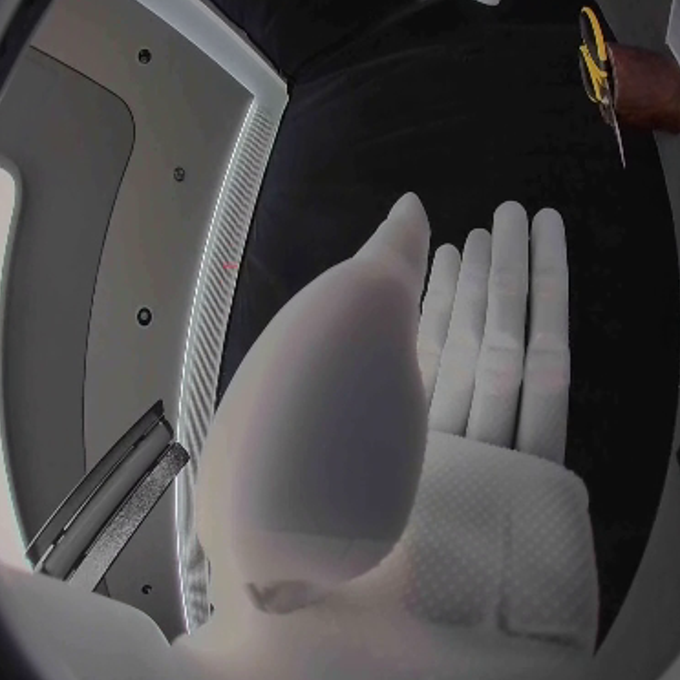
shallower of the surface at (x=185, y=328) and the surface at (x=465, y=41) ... surface at (x=465, y=41)
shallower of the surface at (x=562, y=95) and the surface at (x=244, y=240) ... surface at (x=562, y=95)
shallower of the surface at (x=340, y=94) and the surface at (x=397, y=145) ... surface at (x=397, y=145)
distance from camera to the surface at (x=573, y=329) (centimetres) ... 42.2
